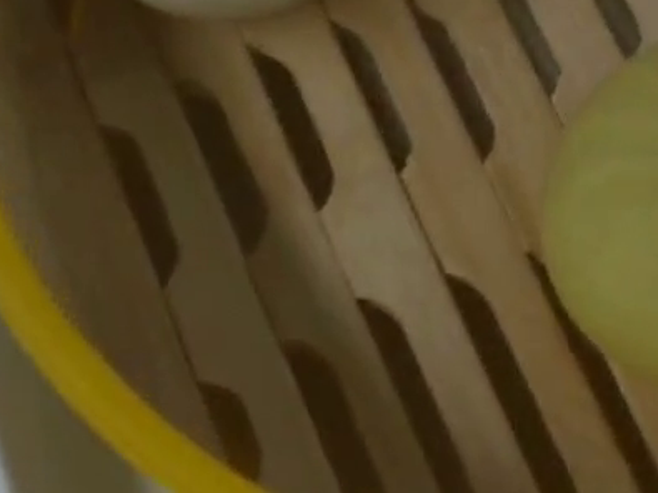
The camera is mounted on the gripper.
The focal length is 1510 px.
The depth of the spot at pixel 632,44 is 25.5 cm.
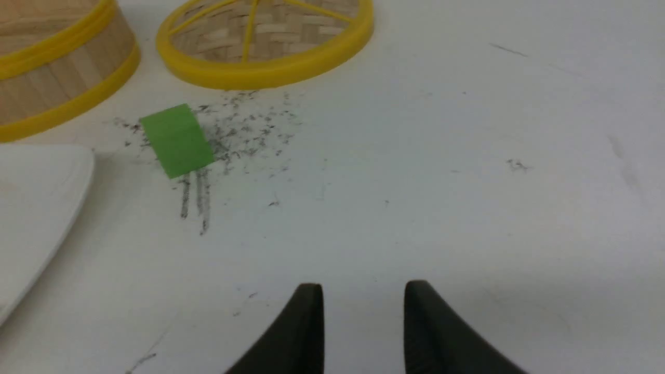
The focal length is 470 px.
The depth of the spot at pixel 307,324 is 9.2 cm.
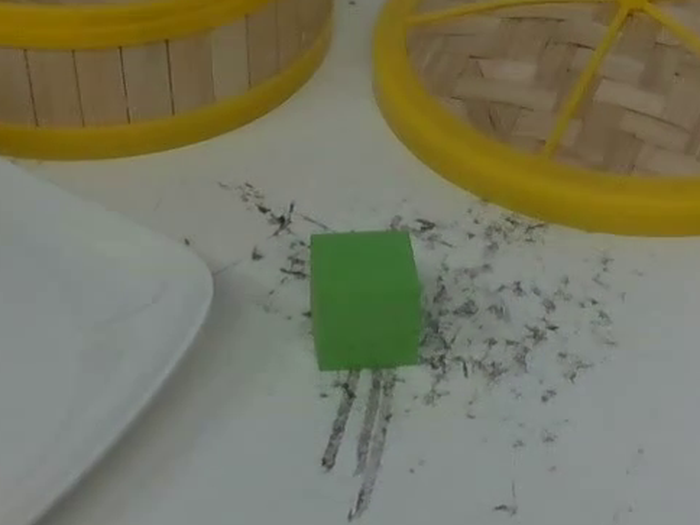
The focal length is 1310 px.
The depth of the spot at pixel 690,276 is 49.6 cm.
